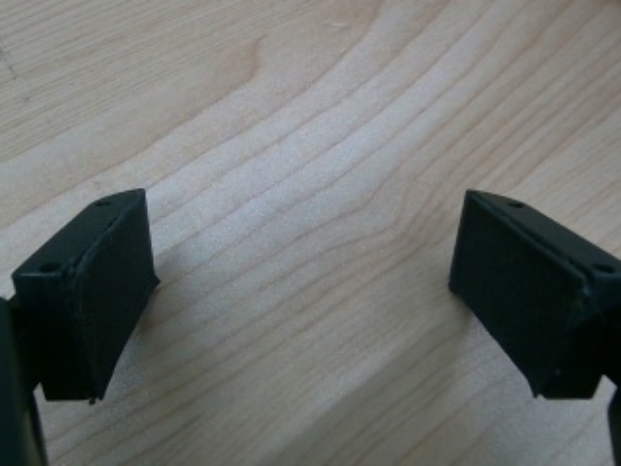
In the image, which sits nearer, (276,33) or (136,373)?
(136,373)

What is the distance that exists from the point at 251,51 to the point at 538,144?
93 mm

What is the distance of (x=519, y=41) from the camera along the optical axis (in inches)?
5.74

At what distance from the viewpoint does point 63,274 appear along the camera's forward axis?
0.191ft

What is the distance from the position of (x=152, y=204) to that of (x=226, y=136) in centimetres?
2.9

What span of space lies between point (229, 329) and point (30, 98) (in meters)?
0.095

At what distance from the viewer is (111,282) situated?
0.072 meters

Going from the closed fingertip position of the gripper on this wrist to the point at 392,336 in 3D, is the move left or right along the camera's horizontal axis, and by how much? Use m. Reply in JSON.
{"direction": "right", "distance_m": 0.023}

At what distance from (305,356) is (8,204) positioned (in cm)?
8.9

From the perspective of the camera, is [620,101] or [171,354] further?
[620,101]

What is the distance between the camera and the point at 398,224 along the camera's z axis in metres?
0.115

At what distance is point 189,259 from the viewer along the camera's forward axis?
0.350ft

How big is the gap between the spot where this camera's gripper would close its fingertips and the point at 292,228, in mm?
6

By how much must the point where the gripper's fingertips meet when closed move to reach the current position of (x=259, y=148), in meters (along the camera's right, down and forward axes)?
(-0.011, -0.020, 0.014)

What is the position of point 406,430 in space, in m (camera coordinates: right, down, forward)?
(0.021, 0.044, 0.095)

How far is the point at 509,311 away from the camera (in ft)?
0.271

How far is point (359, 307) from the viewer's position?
105 millimetres

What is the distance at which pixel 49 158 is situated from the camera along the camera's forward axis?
0.115 meters

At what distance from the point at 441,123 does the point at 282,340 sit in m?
0.080

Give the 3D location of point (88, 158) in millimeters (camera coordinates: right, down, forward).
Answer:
(-64, -21, 116)

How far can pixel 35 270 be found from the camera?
5.8 centimetres

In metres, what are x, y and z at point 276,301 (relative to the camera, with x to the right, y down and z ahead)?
(-0.009, 0.017, 0.104)

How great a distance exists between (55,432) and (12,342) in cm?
4.9

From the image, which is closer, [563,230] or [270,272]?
[563,230]

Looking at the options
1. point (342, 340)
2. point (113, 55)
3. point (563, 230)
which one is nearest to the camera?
point (563, 230)

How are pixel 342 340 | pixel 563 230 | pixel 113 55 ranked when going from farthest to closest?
pixel 113 55, pixel 342 340, pixel 563 230

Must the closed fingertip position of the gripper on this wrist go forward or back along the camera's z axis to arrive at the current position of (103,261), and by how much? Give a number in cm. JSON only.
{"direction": "back", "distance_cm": 3.9}
